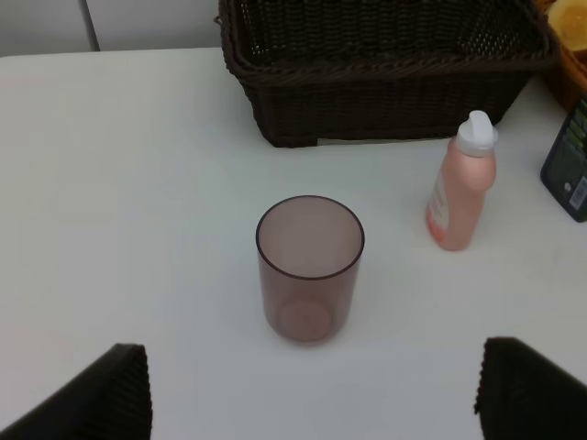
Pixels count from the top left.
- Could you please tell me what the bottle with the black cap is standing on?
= Its cap is white; it's on a white surface.
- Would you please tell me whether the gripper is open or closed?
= It's open.
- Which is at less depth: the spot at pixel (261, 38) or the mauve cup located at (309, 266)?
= mauve cup located at (309, 266)
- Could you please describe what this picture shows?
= A gripper's two dark fingers reach over a white surface holding a translucent mauve cup, a small pink bottle with a white cap, and a dark woven basket, with a few other items partly in view at the right edge.
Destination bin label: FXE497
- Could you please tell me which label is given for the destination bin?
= The destination bin label is FXE497.
